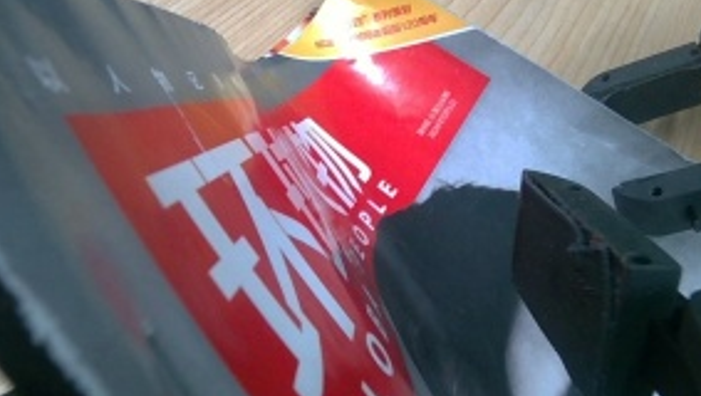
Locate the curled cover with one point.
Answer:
(313,209)

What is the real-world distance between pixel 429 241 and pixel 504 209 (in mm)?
29

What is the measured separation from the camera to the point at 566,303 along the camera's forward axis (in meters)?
0.084

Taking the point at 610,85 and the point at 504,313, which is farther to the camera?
the point at 610,85

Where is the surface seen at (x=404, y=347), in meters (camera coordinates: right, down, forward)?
(0.012, 0.034, 0.124)

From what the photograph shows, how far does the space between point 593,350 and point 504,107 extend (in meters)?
0.119

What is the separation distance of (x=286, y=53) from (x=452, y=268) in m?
0.093

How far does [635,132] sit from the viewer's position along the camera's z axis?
0.180m

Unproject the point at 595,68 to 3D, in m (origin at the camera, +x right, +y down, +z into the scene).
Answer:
(0.101, -0.054, 0.221)

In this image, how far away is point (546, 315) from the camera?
0.296ft

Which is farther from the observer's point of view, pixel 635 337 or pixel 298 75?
pixel 298 75

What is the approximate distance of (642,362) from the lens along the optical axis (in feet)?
0.237

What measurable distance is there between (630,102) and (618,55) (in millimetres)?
56

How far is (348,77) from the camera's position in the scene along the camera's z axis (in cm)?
17.9

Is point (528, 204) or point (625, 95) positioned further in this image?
point (625, 95)

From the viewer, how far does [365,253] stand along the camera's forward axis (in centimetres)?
14.1

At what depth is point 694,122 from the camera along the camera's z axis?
0.706 ft

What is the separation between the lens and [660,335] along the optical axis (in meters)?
0.068
